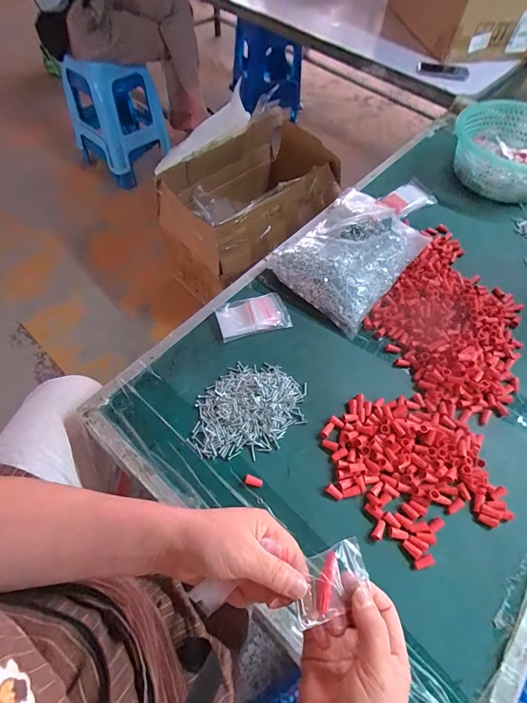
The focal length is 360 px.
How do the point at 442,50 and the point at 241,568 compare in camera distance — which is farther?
the point at 442,50

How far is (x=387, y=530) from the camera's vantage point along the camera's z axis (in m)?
0.443

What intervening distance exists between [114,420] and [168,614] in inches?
9.81

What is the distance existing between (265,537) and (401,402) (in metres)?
0.313

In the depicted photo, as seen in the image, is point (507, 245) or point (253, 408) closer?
point (253, 408)

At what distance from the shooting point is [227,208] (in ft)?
4.829

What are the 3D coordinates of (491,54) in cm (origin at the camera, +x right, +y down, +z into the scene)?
(74.1, -96.3, 115.9)

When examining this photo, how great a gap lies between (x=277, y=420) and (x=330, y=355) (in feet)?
0.470

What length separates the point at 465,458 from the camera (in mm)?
479

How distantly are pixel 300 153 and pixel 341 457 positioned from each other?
136.2cm

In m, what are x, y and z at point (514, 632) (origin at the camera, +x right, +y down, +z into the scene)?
(0.279, 0.312, 0.397)

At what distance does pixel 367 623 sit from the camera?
26.8cm

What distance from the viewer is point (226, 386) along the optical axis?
1.730 feet

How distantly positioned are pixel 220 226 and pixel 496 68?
1.056 m

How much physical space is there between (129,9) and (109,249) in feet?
3.011

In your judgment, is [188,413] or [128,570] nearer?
[128,570]

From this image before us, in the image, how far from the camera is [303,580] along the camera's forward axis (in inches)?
11.22

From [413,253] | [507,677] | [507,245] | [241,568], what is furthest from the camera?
[507,245]

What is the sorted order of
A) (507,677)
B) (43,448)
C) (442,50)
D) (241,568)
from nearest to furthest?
(241,568)
(507,677)
(43,448)
(442,50)

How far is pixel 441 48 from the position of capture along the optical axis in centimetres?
111.9

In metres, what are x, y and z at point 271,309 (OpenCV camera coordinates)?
(0.014, -0.071, 0.605)

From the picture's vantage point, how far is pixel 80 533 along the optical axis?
0.937 ft

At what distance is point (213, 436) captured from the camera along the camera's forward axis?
0.493 m
